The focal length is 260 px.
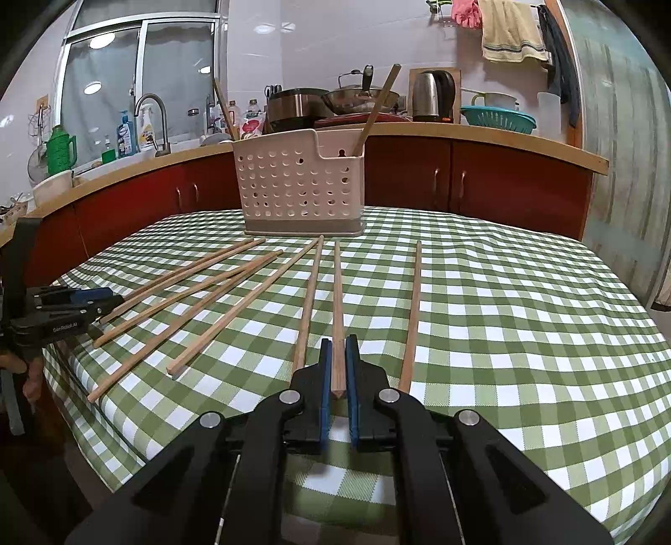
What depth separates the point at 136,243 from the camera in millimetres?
416

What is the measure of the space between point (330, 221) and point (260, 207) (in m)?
0.106

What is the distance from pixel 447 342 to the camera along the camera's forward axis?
15.8 cm

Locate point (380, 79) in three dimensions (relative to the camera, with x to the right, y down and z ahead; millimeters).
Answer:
(223, -1052, 1001)

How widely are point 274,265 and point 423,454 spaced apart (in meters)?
0.249

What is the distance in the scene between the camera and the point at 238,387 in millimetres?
134

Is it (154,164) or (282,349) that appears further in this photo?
(154,164)

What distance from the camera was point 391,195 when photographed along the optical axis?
0.699 metres

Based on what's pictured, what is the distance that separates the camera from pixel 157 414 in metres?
0.109

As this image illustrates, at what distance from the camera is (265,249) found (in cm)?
31.8

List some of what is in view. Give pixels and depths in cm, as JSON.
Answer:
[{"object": "pale perforated utensil holder", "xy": [297, 180], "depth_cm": 31.1}, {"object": "kettle", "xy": [433, 97], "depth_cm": 63.6}, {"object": "counter", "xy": [482, 138], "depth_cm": 45.4}]

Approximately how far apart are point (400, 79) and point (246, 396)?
138.6cm

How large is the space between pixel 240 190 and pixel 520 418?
1.328 feet

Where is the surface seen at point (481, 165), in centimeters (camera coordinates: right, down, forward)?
(34.6, -28.1, 49.9)

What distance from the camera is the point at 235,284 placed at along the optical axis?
0.237 meters

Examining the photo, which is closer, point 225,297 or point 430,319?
point 430,319

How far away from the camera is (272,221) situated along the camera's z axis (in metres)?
0.353

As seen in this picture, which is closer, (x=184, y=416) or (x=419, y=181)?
(x=184, y=416)
